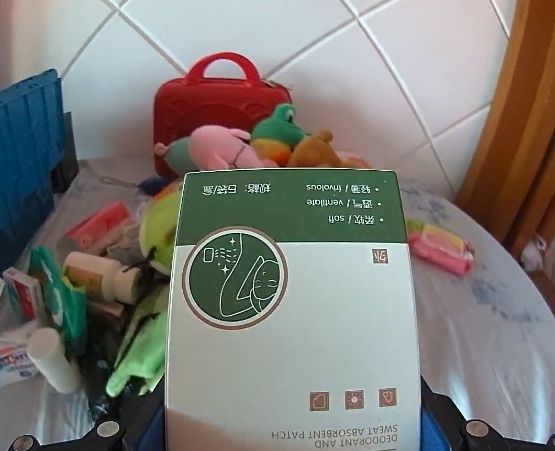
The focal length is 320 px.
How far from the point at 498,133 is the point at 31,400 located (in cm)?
116.2

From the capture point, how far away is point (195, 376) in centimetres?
9.1

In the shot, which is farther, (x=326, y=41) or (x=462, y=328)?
(x=326, y=41)

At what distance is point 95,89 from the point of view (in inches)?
28.90

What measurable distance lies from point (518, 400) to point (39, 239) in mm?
905

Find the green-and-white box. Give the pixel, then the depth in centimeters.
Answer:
[293,369], 9.2 centimeters

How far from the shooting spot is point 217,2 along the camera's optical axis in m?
0.655

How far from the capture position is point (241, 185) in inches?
4.77

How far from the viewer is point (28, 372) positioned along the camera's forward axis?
0.304 m

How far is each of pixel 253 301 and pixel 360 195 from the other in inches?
2.17

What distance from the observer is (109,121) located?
793mm

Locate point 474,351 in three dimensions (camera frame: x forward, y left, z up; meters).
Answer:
(0.415, -0.314, -0.190)

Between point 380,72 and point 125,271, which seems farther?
point 380,72

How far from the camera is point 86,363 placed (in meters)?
0.312

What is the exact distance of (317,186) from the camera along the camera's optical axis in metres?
0.120

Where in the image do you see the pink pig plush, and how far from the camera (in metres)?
(210, 146), 0.486 metres

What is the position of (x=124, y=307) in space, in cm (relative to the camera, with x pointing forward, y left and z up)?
(36.4, 19.4, -9.7)

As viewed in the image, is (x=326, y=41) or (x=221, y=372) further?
(x=326, y=41)

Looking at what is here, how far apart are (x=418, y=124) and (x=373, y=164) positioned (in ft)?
0.615

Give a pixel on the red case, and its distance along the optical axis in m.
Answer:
(215,96), 0.635 m
